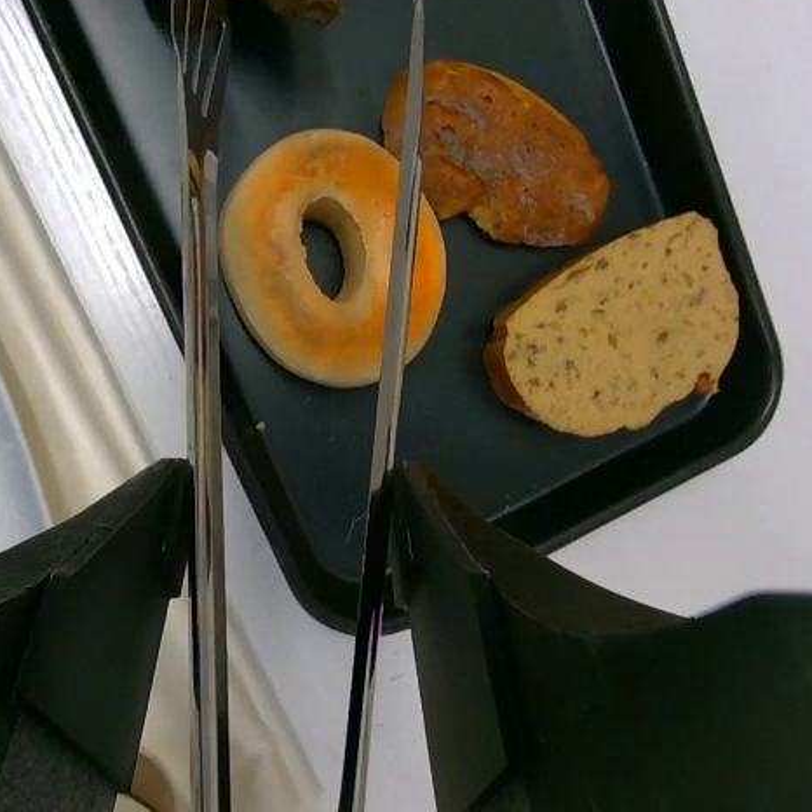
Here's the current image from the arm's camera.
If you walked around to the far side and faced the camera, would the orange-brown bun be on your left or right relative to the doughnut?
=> Left
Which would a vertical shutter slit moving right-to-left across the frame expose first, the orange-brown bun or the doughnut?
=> The orange-brown bun
